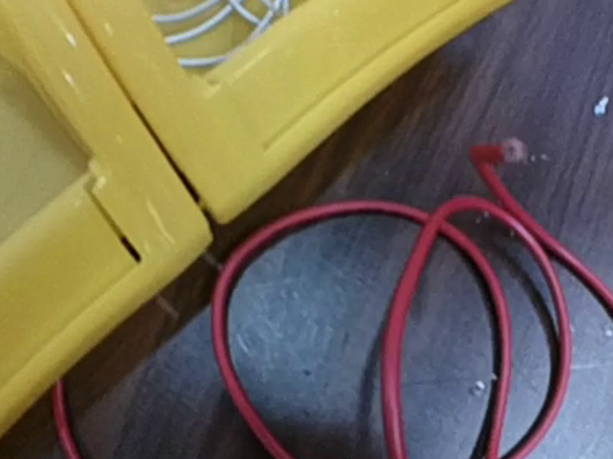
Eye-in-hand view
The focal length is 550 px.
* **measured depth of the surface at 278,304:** 138 millimeters
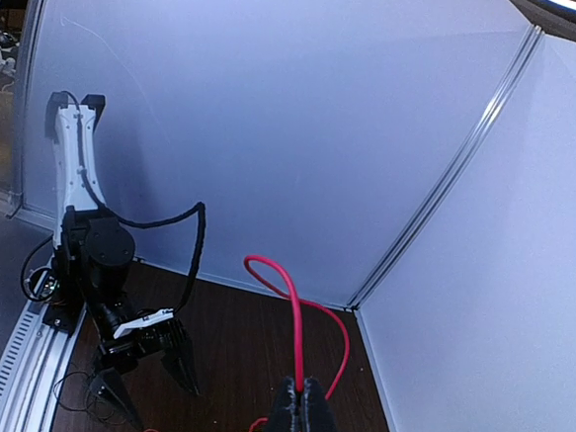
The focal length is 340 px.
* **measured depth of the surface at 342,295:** 1008 millimeters
